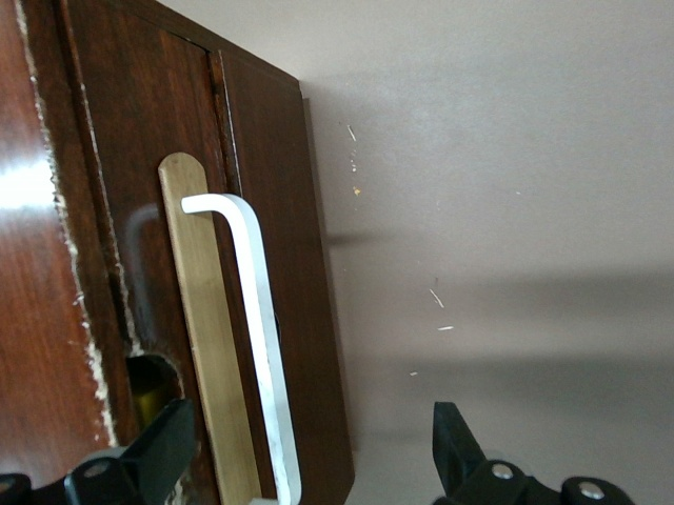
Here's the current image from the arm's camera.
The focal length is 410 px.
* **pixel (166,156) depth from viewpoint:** 17.7 cm
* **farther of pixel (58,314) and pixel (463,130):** pixel (463,130)
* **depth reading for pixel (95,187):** 14.7 cm
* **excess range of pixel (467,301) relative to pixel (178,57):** 11.1 cm
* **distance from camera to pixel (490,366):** 30.5 cm
